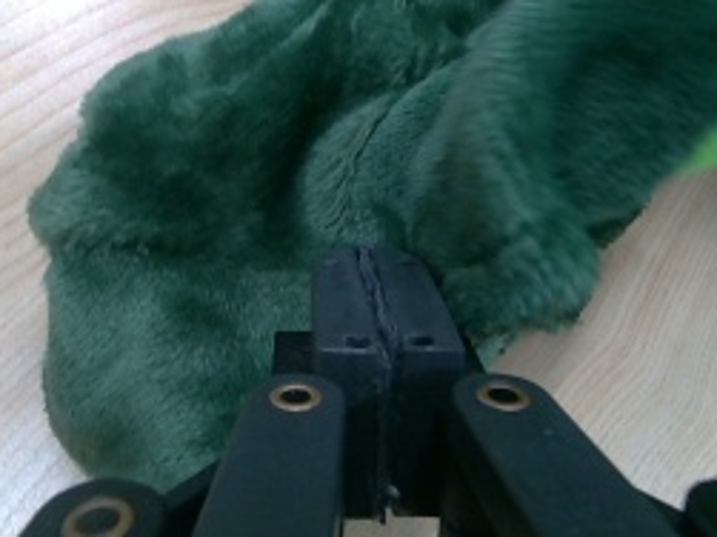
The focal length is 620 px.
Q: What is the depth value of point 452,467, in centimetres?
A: Roughly 7.7 cm
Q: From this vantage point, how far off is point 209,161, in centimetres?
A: Roughly 11.3 cm
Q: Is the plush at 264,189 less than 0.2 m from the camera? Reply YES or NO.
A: YES
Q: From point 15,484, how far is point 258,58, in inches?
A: Roughly 4.2 in
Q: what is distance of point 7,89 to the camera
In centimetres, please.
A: Roughly 17.8 cm
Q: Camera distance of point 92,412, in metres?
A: Roughly 0.099 m
